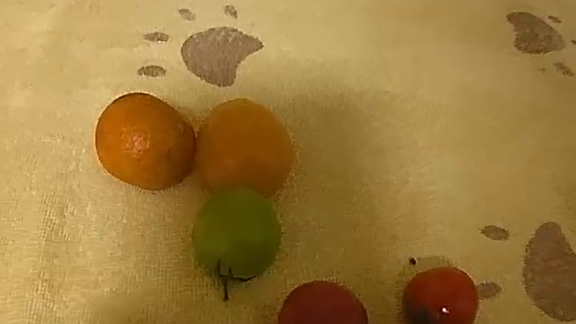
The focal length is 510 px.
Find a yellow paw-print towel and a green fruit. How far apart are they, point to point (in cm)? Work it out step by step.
Yellow paw-print towel: at (384, 80), depth ≈ 23.5 cm
Green fruit: at (236, 234), depth ≈ 15.8 cm
Difference across the image ≈ 9.3 cm
Depth difference = 23.5 - 15.8 = 7.7 cm
Total distance = √(difference across the image² + depth difference²) = √(9.3² + 7.7²) = 12.1 cm
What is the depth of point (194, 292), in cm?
16.5
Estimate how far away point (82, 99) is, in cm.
20.5
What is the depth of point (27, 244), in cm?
16.3
